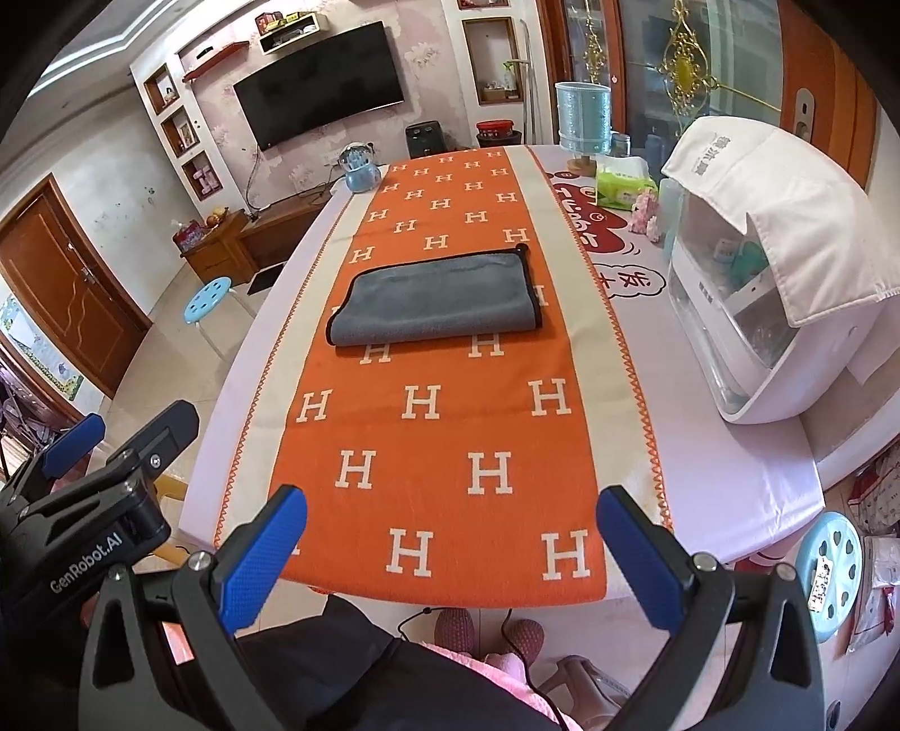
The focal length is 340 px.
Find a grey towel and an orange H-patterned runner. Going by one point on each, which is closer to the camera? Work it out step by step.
Grey towel: pixel (479, 293), depth ≈ 47.4 cm
Orange H-patterned runner: pixel (451, 468), depth ≈ 35.2 cm
Depths: 35.2 < 47.4
Answer: orange H-patterned runner
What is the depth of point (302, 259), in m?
0.685
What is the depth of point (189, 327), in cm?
213.2
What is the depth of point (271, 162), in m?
1.911
